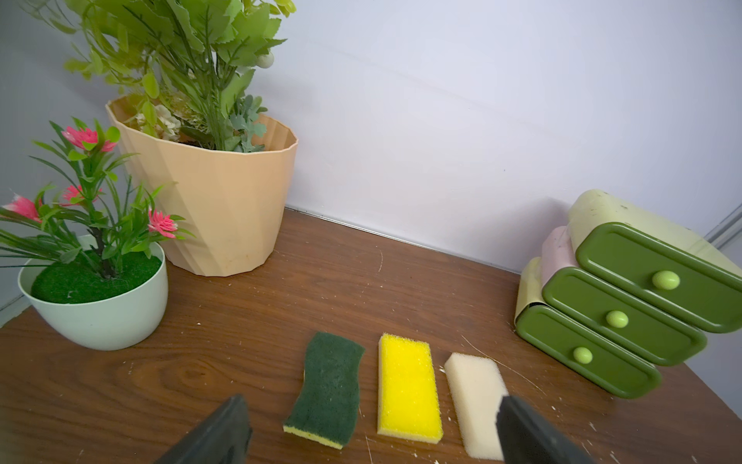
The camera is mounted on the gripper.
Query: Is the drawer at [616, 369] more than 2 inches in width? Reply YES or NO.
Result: YES
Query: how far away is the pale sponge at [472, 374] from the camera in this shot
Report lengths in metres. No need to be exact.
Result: ~0.34 metres
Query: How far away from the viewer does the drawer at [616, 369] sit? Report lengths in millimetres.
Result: ~404 millimetres
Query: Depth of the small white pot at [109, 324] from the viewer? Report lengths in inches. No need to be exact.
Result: ~9 inches
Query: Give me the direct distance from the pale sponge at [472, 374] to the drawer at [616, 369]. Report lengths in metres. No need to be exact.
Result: ~0.26 metres
